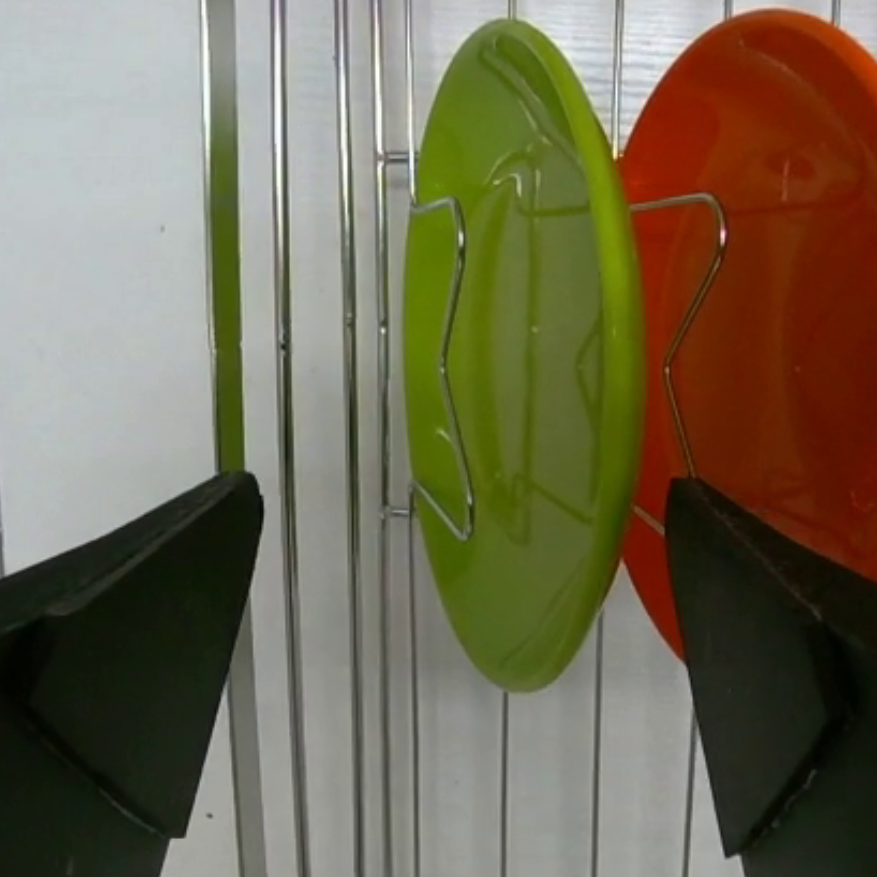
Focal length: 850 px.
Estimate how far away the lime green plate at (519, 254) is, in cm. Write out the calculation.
Physical span: about 13.5 cm
Edge pixels: (523, 24), (523, 689)
Apparent span = 689 - 24 = 665 px
Depth = focal length * physical span / apparent span = 850 * 13.5 / 665 = 17.3 cm
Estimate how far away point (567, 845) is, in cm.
30.5
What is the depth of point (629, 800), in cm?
30.0
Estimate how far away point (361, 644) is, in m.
0.30
